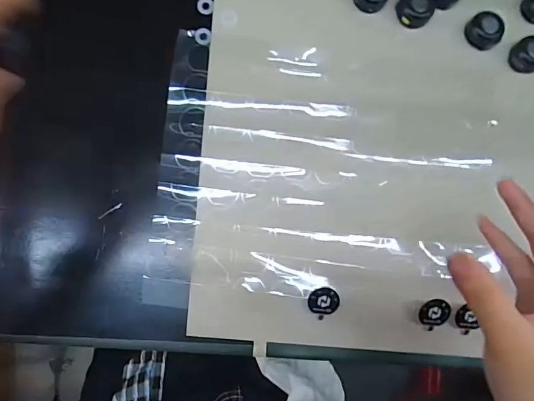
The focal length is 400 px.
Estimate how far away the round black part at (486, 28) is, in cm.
34.2
